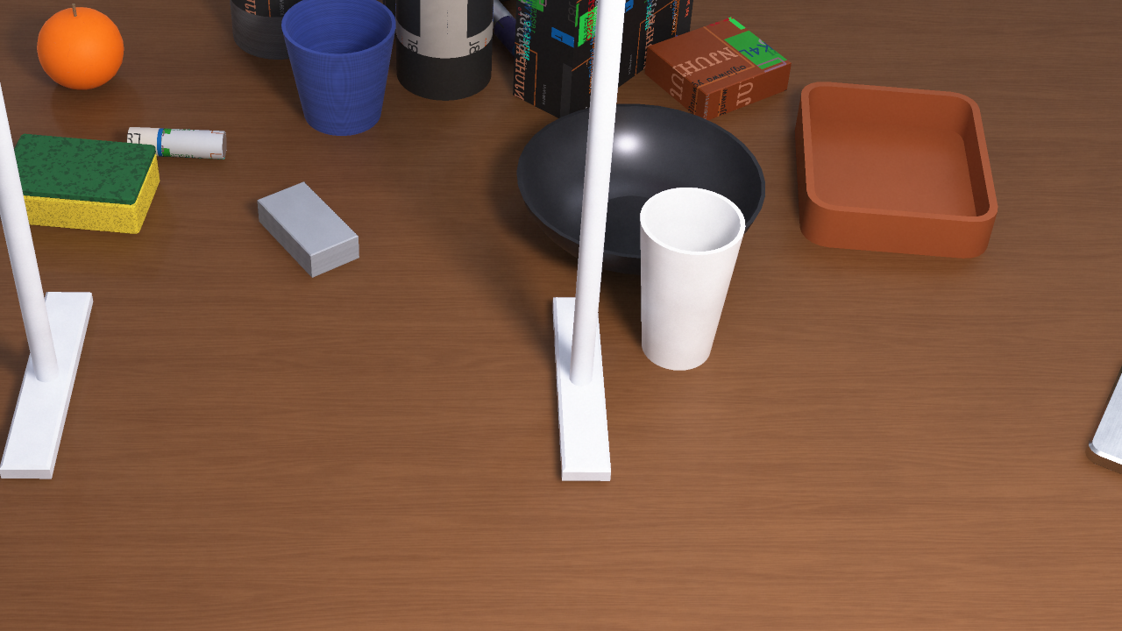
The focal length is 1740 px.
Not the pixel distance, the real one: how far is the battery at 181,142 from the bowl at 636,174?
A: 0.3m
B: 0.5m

A

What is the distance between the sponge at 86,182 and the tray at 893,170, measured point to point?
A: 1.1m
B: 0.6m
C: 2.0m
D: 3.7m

B

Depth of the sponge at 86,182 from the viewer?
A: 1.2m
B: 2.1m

A

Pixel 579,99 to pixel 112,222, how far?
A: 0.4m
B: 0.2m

A

